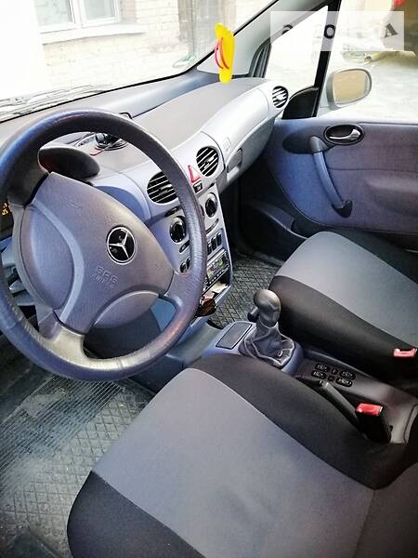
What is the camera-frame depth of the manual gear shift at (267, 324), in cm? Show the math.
Edge pixels: (272, 291), (254, 357)
Actual size parallel to the image plane ≈ 15.3 cm
Size in pixels = √((272 − 254)² + (357 − 291)²) = 68 px
Focal length ≈ 420 px
Distance = focal length × actual size / size in pixels = 420 × 15.3 / 68 = 94.5 cm
